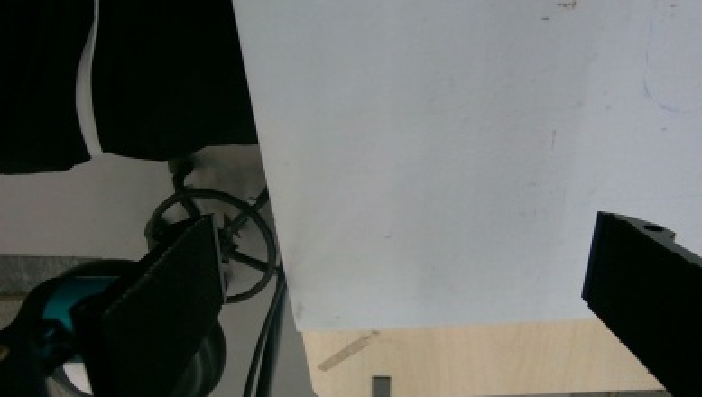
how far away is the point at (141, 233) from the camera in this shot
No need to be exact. 121 cm
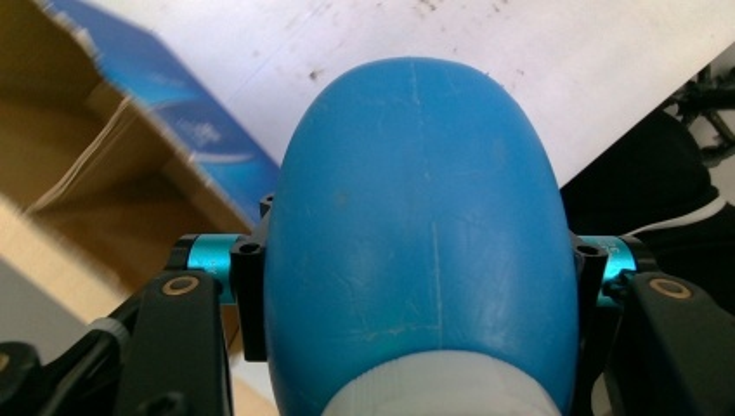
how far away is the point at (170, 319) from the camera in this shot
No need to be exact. 6 cm
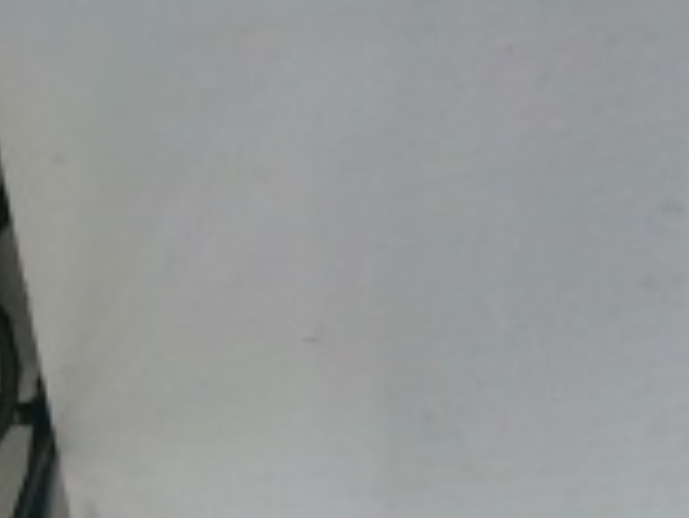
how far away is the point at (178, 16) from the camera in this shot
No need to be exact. 31 cm
